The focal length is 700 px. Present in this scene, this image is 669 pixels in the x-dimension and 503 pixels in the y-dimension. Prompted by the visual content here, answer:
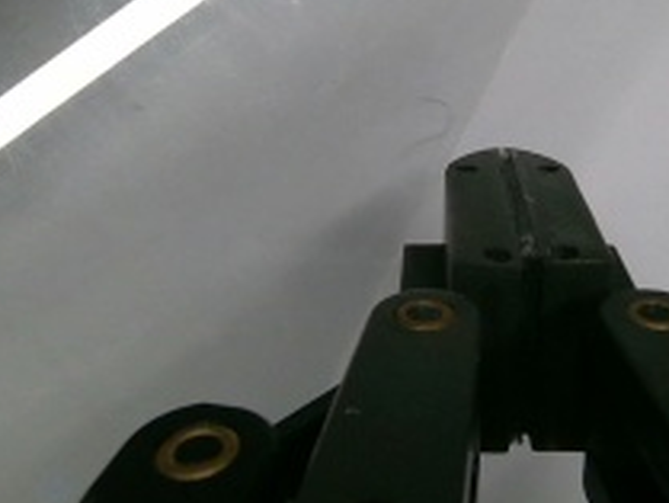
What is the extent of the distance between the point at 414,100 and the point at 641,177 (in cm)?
4.8

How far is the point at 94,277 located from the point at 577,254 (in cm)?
7.5

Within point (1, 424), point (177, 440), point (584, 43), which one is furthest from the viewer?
point (584, 43)

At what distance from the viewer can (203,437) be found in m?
0.065

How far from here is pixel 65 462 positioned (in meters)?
0.109

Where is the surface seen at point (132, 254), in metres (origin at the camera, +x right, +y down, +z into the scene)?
(-0.031, 0.000, 0.118)

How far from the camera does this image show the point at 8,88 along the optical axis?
0.411ft

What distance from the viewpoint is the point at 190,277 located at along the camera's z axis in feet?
0.386

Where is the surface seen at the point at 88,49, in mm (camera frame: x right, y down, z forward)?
(-42, -36, 129)

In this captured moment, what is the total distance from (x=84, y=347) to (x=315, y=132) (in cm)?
5.1

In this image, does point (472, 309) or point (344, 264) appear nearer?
point (472, 309)

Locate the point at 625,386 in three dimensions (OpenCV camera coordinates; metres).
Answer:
(0.029, 0.013, 0.066)

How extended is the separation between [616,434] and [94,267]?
83mm

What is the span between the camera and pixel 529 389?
82 mm

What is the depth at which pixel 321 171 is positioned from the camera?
125 millimetres

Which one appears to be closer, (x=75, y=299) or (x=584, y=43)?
(x=75, y=299)

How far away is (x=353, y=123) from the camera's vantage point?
5.06 inches

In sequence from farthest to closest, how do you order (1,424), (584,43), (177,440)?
(584,43) → (1,424) → (177,440)

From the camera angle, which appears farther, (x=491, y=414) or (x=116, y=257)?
(x=116, y=257)

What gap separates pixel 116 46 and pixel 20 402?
61mm

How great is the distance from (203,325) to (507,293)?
0.054 m

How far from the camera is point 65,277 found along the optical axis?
4.59 inches

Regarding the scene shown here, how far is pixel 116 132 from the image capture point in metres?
0.124
